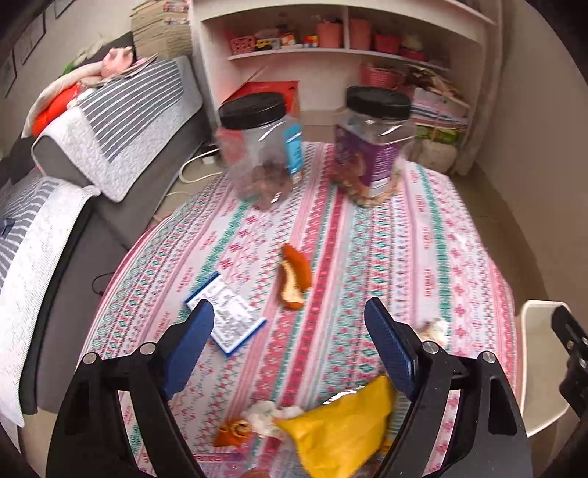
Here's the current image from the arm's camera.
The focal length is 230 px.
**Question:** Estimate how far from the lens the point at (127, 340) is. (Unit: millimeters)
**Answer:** Approx. 225 millimeters.

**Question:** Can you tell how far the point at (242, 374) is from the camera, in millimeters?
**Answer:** Approx. 205 millimeters.

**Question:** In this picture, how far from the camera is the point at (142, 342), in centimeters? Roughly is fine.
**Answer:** Approx. 23 centimeters.

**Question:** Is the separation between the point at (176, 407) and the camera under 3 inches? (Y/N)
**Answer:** N.

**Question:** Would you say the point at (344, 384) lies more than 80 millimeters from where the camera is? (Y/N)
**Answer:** Y.

